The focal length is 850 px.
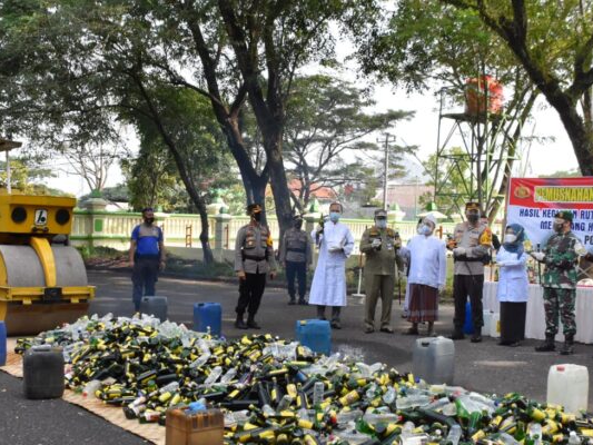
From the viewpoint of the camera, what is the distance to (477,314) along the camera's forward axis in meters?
11.8

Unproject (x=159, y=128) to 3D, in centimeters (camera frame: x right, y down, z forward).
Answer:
(-389, -267, 2407)

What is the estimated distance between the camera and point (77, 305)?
10.8 meters

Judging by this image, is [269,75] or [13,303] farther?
[269,75]

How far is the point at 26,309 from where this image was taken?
412 inches

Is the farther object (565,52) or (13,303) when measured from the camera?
(565,52)

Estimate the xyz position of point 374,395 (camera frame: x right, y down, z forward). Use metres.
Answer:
(0.59, 1.31, 6.45)

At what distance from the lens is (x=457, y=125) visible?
26883 millimetres

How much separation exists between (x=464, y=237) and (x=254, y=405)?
6.18m

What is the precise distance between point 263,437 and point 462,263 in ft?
22.4

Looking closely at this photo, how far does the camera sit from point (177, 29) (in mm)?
21322

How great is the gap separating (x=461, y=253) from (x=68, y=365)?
5745 millimetres

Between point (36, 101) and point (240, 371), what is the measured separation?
55.3 ft

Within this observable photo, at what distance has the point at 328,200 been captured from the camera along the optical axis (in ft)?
222

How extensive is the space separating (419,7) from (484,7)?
13.0 feet

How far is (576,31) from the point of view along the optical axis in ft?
59.3

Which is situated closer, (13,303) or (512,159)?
(13,303)

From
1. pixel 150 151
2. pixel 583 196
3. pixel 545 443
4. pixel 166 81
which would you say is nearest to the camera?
pixel 545 443

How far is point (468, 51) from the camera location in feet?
73.7

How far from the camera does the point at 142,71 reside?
23.3m

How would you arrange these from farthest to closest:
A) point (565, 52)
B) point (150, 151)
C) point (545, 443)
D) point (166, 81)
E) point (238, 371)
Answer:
point (150, 151) → point (166, 81) → point (565, 52) → point (238, 371) → point (545, 443)

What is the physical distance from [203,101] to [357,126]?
2209 cm

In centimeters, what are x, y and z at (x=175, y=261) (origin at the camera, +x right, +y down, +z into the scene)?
(-388, 126, 2707)
